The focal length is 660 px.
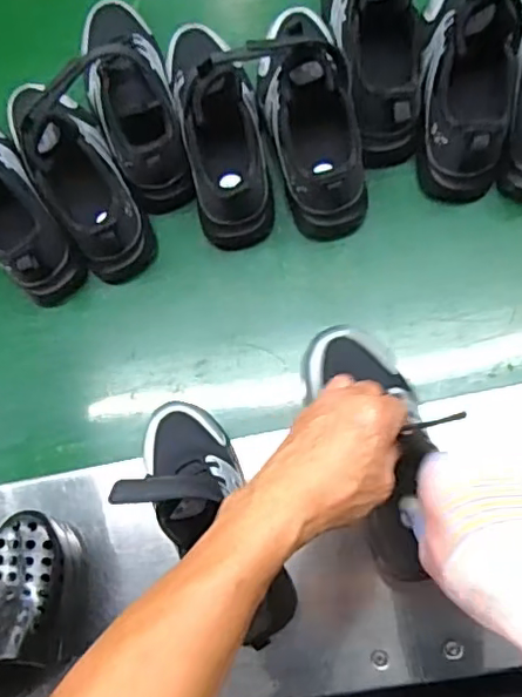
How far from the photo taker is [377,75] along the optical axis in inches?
26.99

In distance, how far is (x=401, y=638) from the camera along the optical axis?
550 mm

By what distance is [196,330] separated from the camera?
658mm

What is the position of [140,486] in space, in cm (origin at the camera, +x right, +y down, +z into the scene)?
(-8.9, 10.2, 47.3)

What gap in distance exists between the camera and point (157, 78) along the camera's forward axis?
65.5 centimetres

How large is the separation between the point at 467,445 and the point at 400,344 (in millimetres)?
113

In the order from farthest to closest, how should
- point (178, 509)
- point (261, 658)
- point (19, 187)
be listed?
point (19, 187), point (261, 658), point (178, 509)

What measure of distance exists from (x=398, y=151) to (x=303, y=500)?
41.7cm

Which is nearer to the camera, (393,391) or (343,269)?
(393,391)

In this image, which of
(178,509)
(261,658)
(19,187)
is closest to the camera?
(178,509)

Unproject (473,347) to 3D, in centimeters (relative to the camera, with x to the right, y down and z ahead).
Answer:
(19.7, 0.3, 63.4)

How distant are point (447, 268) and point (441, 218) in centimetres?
5.0

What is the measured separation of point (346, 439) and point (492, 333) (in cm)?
30.1

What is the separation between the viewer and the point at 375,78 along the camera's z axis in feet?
2.25

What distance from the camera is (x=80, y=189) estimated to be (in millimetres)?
655

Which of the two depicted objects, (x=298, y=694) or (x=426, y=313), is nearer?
(x=298, y=694)

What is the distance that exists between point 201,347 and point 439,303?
0.23m

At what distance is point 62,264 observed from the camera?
65.6 cm

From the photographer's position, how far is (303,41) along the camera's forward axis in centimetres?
57.5

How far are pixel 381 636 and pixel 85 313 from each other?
0.42 m

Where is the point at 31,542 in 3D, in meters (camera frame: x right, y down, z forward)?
(-0.186, 0.157, 0.512)

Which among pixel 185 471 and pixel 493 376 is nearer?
pixel 185 471

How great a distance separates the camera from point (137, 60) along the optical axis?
63.9 cm
